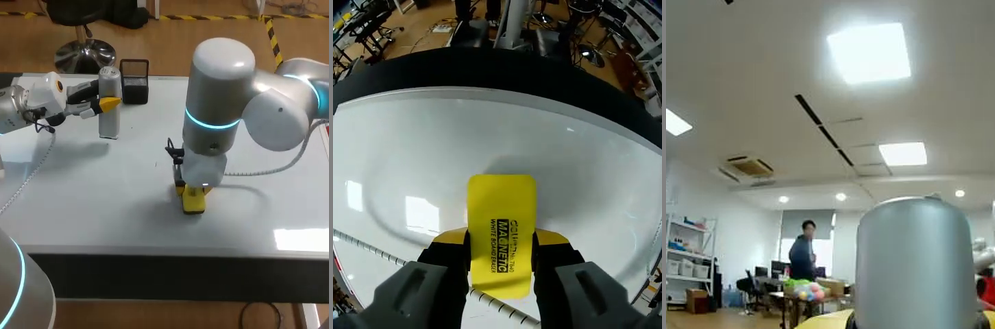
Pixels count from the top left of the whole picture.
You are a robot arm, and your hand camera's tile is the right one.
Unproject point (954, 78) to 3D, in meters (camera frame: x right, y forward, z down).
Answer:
(1.068, 2.046, -0.838)

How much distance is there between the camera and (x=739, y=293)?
483.8 cm

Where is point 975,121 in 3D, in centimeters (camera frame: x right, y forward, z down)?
(159.1, 251.8, -54.3)

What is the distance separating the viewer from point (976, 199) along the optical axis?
4.34 meters

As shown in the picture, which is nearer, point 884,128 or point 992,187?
point 884,128

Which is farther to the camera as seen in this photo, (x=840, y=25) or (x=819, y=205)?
(x=819, y=205)

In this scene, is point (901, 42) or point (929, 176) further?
point (929, 176)

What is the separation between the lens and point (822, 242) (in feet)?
17.64

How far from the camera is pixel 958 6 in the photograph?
1.41m

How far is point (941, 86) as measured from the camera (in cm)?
217.9

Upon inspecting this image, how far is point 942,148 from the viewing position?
10.369 feet

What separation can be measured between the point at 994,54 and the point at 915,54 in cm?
67.0

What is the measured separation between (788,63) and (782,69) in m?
0.10

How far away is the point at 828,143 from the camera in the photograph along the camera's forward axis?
3443 mm

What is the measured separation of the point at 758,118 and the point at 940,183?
3.04m

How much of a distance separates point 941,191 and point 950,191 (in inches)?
6.21

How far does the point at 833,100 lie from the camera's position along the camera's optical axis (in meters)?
2.63
